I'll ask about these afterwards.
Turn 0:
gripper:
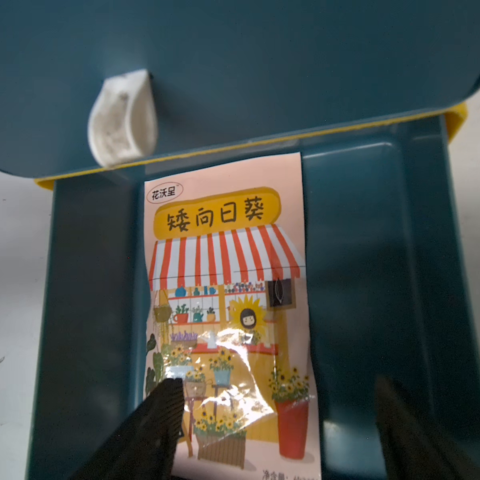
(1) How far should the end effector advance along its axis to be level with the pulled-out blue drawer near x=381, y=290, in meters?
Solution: 0.060 m
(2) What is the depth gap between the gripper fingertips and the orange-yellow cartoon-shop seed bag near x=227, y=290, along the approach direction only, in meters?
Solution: 0.072 m
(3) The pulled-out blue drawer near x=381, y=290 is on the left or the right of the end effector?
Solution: right
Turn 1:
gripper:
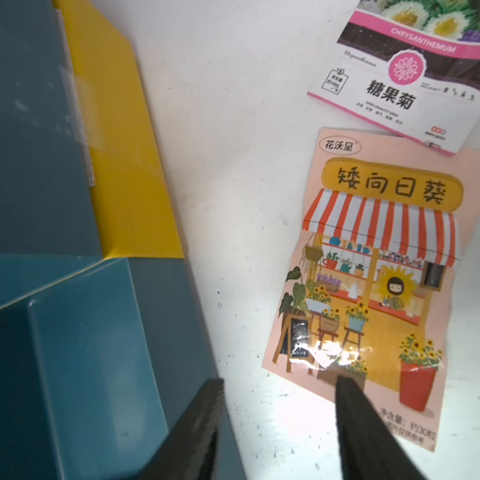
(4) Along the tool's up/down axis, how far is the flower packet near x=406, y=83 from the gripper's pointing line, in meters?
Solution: up 0.094 m
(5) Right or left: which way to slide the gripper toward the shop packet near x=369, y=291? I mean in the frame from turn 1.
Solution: right
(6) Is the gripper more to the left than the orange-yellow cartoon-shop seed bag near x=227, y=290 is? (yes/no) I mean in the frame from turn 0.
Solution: no
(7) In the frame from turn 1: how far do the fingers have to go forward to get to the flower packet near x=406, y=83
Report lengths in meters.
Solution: 0.156 m
